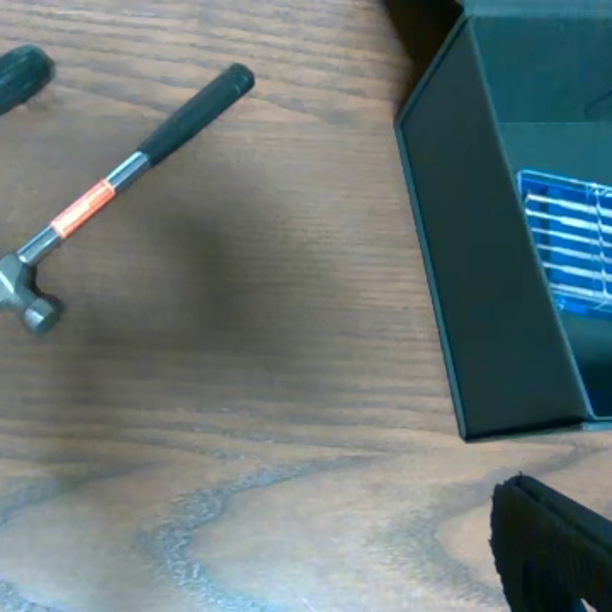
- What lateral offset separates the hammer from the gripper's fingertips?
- Left: 9.8 cm
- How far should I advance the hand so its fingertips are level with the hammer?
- 15.6 cm
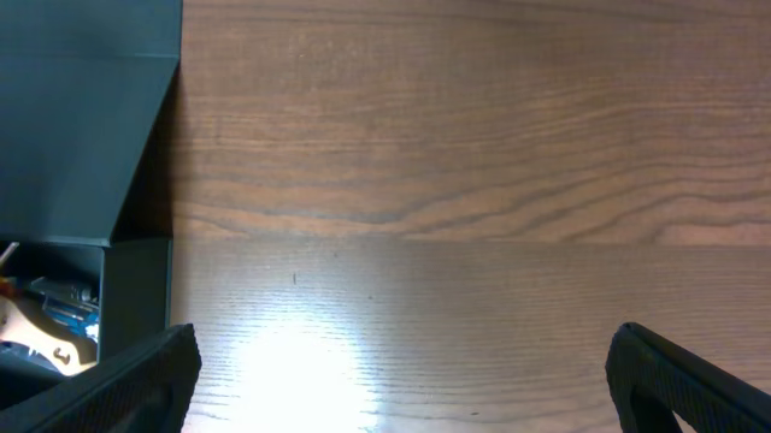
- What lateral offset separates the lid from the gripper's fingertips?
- Left: 27.6 cm
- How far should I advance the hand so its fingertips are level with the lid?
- 32.1 cm
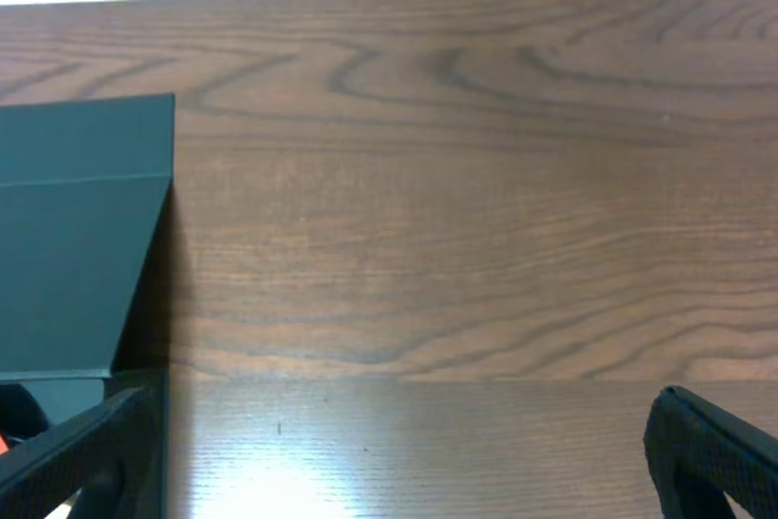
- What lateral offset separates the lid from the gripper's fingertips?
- Left: 27.9 cm
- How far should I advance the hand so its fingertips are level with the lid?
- 27.5 cm
